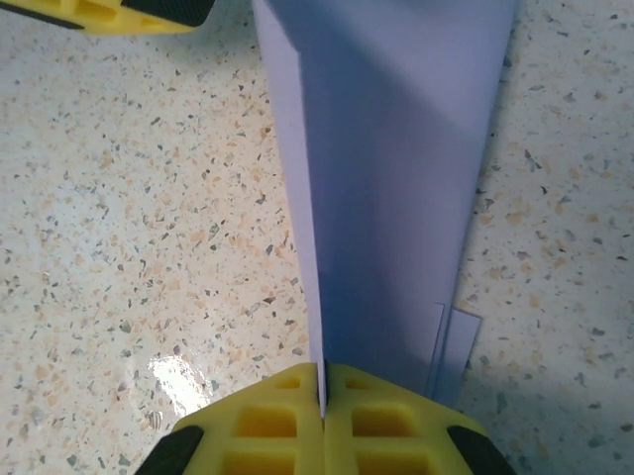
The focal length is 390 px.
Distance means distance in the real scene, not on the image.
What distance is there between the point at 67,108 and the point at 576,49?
0.619ft

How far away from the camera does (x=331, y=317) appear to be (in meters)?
0.10

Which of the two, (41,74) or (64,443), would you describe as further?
(41,74)

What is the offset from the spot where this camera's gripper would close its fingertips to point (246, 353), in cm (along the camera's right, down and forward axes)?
(-2.2, -0.3, 1.7)

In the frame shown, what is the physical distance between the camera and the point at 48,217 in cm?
14.6

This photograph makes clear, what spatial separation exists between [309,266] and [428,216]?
0.04 metres

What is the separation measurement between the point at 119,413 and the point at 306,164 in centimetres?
9.3

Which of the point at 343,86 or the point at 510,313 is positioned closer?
the point at 510,313

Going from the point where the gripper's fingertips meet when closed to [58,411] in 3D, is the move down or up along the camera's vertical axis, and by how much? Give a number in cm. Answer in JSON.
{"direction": "down", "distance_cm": 1.8}

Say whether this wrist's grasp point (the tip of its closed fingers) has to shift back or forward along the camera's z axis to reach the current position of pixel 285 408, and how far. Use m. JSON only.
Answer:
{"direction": "back", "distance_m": 0.024}

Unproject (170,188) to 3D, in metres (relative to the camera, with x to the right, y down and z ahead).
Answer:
(-0.051, -0.018, 0.135)

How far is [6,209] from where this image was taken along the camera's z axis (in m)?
0.15

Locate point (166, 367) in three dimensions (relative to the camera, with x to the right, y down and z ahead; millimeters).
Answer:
(-45, 37, 114)

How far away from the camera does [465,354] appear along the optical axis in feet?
0.31

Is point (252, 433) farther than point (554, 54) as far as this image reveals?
No

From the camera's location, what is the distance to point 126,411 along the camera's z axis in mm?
113

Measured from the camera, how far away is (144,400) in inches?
4.45

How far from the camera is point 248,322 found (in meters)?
0.11

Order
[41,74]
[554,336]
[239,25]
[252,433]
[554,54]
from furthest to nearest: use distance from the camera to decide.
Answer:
[41,74] → [239,25] → [554,54] → [554,336] → [252,433]

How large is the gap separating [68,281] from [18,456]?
0.06 meters

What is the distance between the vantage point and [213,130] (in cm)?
13.8

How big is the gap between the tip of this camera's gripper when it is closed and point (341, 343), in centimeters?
1.3

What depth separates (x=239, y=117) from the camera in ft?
0.45

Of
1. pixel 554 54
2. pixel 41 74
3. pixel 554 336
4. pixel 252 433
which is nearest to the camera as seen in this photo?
pixel 252 433

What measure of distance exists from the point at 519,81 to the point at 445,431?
10.2 centimetres

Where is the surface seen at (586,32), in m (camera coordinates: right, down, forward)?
(0.079, -0.062, 0.113)
